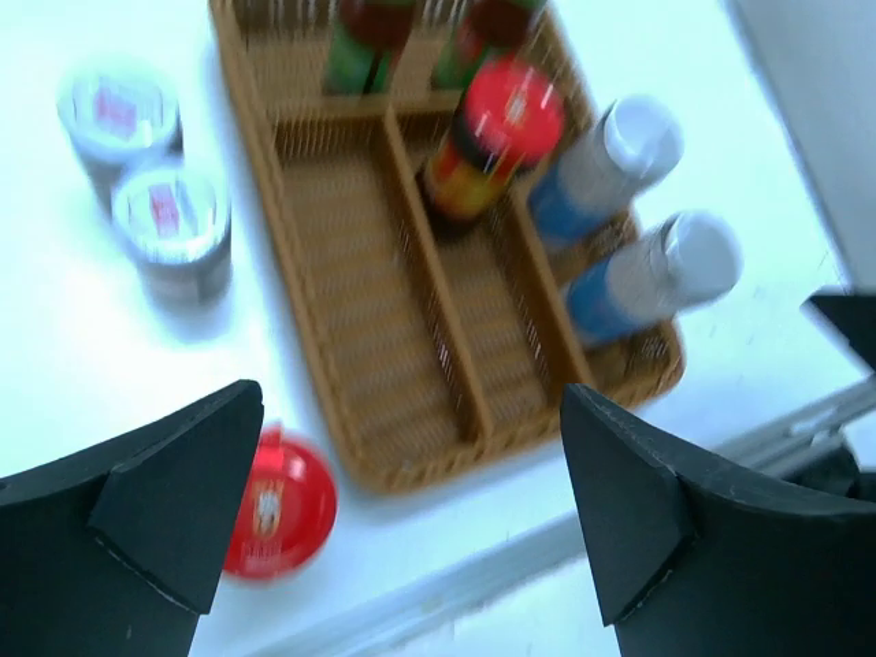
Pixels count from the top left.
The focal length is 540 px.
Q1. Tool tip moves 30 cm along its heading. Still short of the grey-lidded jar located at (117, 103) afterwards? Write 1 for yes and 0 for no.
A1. 0

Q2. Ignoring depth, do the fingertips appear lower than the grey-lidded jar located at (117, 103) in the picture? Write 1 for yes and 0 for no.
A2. 1.

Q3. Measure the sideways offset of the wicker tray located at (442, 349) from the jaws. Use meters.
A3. It comes to 0.015 m to the right.

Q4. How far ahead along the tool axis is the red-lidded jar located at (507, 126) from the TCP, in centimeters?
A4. 21.4 cm in the pointing direction.

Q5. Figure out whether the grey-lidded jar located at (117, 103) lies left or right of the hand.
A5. For the grey-lidded jar located at (117, 103), it's left.

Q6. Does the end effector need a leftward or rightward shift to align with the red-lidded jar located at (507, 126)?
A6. Looks like right.

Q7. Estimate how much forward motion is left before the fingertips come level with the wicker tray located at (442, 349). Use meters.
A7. Around 0.160 m to go.

